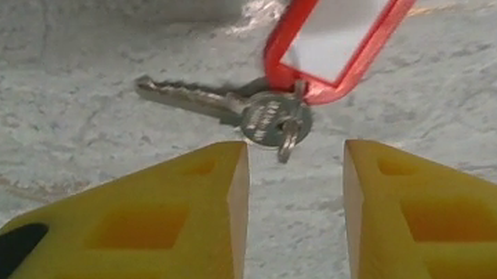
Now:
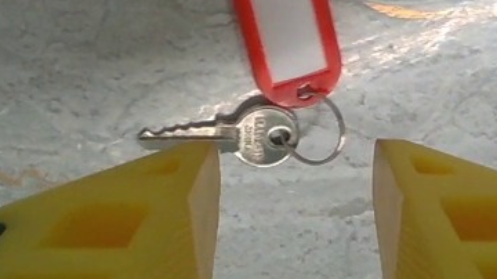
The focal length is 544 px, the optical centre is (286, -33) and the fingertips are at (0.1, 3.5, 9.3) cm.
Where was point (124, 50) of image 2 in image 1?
[75, 65]
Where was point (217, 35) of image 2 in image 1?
[177, 45]
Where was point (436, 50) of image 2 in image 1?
[438, 48]
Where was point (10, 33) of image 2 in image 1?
out of view
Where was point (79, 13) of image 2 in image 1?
[17, 30]
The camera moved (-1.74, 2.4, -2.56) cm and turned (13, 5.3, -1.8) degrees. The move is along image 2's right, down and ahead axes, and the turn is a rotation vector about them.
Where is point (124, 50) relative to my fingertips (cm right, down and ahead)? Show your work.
Same point in image 1: (75, 65)
Lens distortion: small
Without the rotation = (75, 65) rotated by (-13, -5.3, 1.8) degrees = (-9, 199)
Parallax in y = 199 - 50 = 149 px
Pixels from centre = 199 - (-33) = 232 px
Depth = (focal length · move down - pixels from centre · move ahead) / parallax = (544 · 2.4 - 232 · (-2.56)) / 149 = (1305.6 - (-593.92)) / 149 = 1899.52 / 149 = 12.7 cm
Right of the camera = (x - centre x) · depth / focal length = (124 - 286) · 12.7 / 544 = -3.8 cm
Down from the camera = (y - centre y) · depth / focal length = (50 - (-33)) · 12.7 / 544 = 1.9 cm
Offset = (right, down, depth) - fingertips = (-3.8, 1.9, 12.7) - (0.1, 3.5, 9.3) = (-3.9, -1.6, 3.4) cm
If I closed now, would that point be between the fingertips? no
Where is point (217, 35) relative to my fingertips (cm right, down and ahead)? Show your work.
Same point in image 1: (177, 45)
Lens distortion: small
Without the rotation = (177, 45) rotated by (-13, -5.3, 1.8) degrees = (110, 177)
Parallax in y = 177 - 35 = 142 px
Pixels from centre = 177 - (-33) = 210 px
Depth = (focal length · move down - pixels from centre · move ahead) / parallax = (544 · 2.4 - 210 · (-2.56)) / 142 = (1305.6 - (-537.6)) / 142 = 1843.2 / 142 = 13.0 cm
Right of the camera = (x - centre x) · depth / focal length = (217 - 286) · 13.0 / 544 = -1.6 cm
Down from the camera = (y - centre y) · depth / focal length = (35 - (-33)) · 13.0 / 544 = 1.6 cm
Offset = (right, down, depth) - fingertips = (-1.6, 1.6, 13.0) - (0.1, 3.5, 9.3) = (-1.7, -1.9, 3.7) cm
If I closed now, would that point be between the fingertips? no
